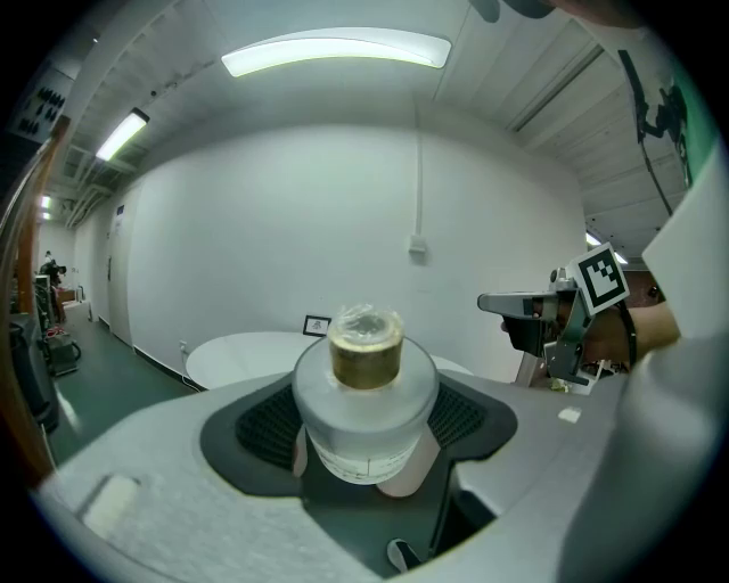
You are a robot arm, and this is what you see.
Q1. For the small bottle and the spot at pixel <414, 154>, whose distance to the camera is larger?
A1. The spot at pixel <414, 154>.

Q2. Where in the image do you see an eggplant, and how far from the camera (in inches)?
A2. Not found.

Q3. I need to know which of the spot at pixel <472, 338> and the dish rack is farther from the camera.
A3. Not in this picture.

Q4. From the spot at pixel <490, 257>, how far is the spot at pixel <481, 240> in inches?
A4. About 5.0 in.

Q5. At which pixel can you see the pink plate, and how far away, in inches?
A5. Not found.

